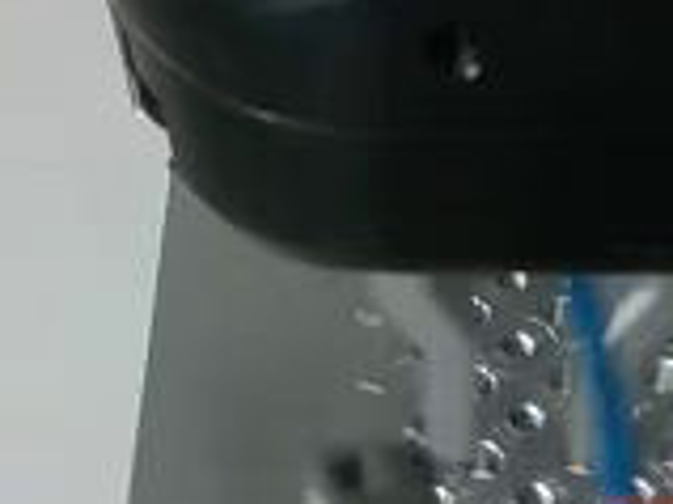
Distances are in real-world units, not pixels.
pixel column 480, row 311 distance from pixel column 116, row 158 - 124 mm
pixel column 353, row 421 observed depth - 269 mm
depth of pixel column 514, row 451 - 259 mm
